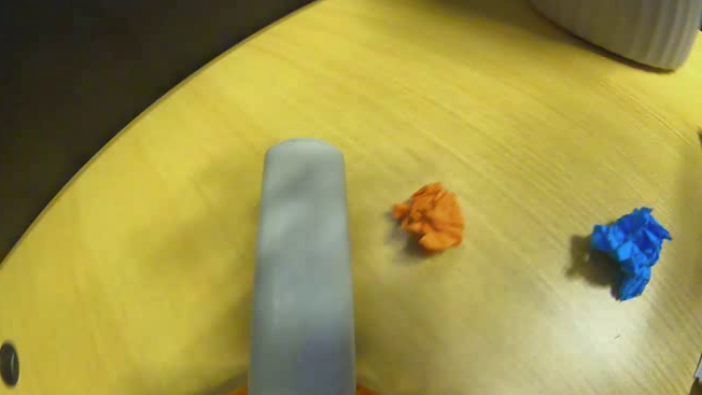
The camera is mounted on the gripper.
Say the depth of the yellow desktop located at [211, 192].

20.8 centimeters.

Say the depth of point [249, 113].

24.3 centimeters.

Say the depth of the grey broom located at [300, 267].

12.0 centimeters.

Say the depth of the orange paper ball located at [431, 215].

15.2 centimeters.

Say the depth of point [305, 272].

11.9 centimeters.

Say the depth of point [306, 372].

9.7 centimeters.

